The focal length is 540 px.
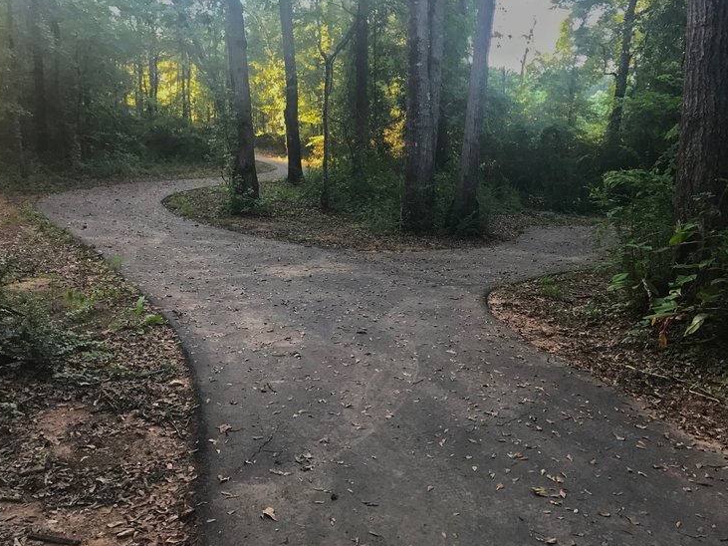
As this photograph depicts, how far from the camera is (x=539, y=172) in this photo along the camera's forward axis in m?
21.2

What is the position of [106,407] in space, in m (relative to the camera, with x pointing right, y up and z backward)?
(-2.00, -1.04, -4.13)

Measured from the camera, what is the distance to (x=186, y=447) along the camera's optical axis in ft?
12.2

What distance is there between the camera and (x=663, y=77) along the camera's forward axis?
397 inches

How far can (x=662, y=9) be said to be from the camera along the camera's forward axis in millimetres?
15223

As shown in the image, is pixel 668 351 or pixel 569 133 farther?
pixel 569 133

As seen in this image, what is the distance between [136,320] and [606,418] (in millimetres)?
4815

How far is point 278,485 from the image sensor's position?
3.34 metres

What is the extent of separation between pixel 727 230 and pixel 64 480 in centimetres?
583

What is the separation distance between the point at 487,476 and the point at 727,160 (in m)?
4.17

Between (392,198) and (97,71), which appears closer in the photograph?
(392,198)

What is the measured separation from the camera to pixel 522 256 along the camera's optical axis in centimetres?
1095

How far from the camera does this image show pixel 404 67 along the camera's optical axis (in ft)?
63.5

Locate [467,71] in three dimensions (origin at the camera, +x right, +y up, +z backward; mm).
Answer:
(3920, 7644, -20417)

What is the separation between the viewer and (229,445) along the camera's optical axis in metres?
3.75

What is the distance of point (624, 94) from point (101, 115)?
2230 centimetres

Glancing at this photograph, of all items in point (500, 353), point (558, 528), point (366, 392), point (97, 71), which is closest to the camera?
point (558, 528)

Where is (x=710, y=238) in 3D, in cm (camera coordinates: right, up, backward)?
(327, 32, -514)

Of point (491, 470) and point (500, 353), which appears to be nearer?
point (491, 470)

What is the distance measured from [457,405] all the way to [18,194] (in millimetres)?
16056

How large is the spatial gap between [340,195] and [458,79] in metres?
7.37

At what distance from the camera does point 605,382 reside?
16.0 ft

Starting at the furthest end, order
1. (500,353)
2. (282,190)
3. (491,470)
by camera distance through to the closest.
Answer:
(282,190)
(500,353)
(491,470)
